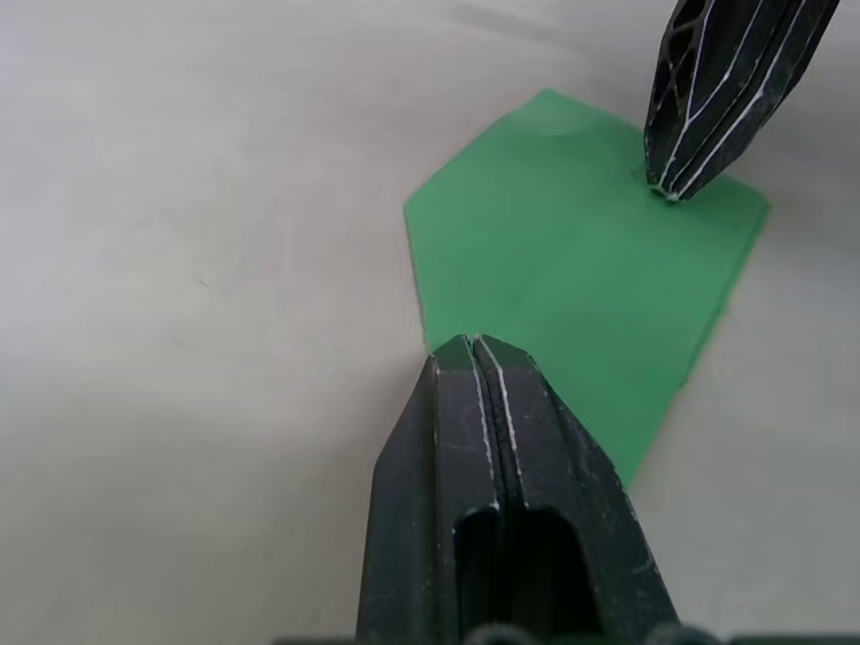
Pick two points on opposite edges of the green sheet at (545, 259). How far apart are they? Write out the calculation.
Actual span ≈ 7.6 cm
Edge pixels: (418, 191), (702, 343)
Span in the image = sqrt((702 - 418)^2 + (343 - 191)^2) = 322 px
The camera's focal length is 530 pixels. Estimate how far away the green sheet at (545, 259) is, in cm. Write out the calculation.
Distance = focal length * actual span / span in the image = 530 * 7.6 / 322 = 12.5 cm
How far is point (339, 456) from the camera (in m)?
0.095
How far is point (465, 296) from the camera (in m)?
0.114
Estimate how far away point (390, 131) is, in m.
0.151
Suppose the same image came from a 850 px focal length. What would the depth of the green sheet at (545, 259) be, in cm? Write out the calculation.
Distance = focal length * actual span / span in the image = 850 * 7.6 / 322 = 20.1 cm
